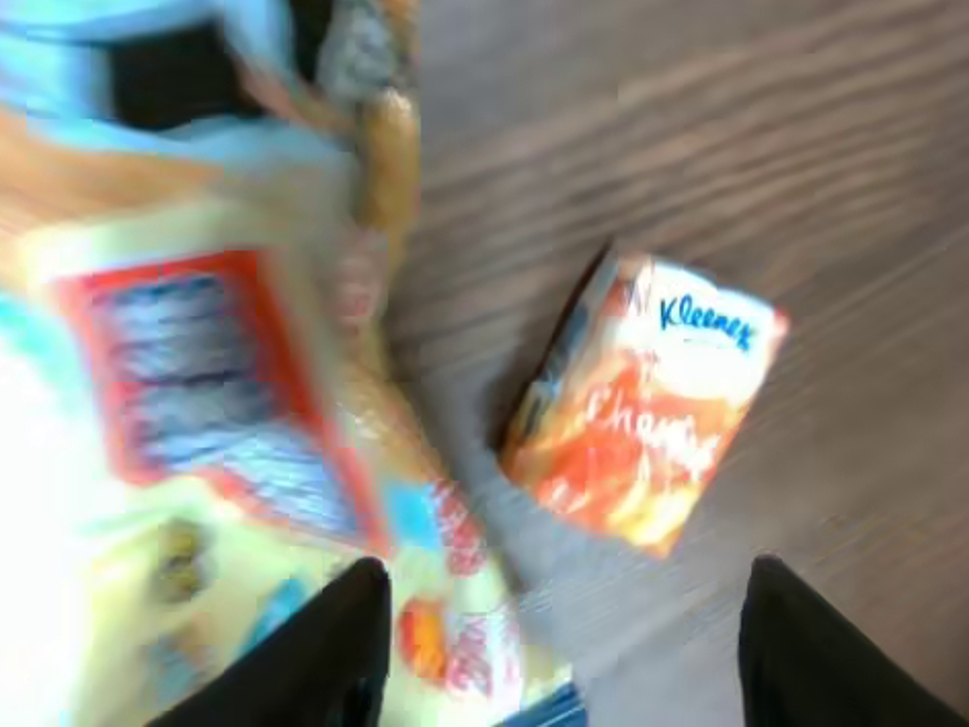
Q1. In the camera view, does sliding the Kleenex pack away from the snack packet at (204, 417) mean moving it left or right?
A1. right

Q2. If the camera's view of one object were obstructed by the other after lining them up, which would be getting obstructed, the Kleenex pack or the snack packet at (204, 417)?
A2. the Kleenex pack

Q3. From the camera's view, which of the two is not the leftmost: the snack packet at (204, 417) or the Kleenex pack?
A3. the Kleenex pack

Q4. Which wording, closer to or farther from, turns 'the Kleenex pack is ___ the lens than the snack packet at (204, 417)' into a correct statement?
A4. farther from

